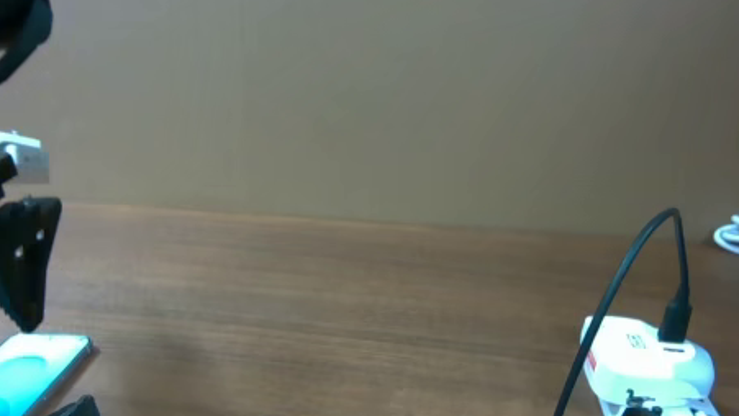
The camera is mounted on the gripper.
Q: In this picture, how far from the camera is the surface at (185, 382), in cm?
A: 37.3 cm.
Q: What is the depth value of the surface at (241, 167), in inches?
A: 25.4 in.
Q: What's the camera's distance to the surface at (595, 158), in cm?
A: 59.3 cm.
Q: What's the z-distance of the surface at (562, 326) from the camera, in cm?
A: 45.0 cm.
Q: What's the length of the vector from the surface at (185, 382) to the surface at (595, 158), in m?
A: 0.476 m.
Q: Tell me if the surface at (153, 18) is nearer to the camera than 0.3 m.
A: Nope.
